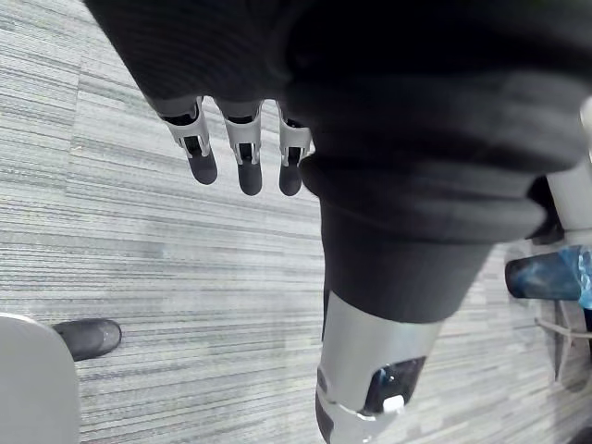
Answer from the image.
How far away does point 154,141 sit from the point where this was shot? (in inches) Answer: 21.8 in.
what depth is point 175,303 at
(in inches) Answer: 20.8 in.
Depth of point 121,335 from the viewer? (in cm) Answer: 48.2 cm.
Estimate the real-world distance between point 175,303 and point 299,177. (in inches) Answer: 18.7 in.
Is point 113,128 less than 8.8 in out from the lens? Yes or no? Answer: No.
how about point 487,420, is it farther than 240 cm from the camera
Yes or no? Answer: No.
